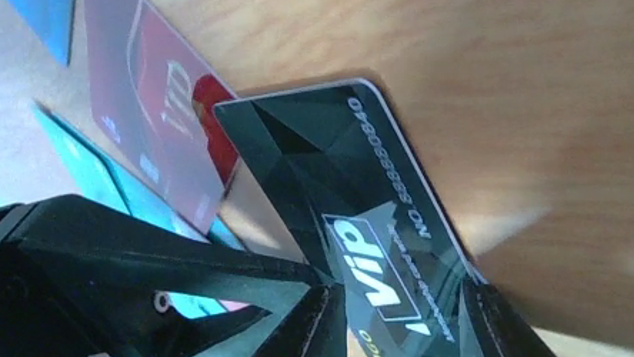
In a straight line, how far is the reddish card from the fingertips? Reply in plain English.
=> 0.085m, roughly.
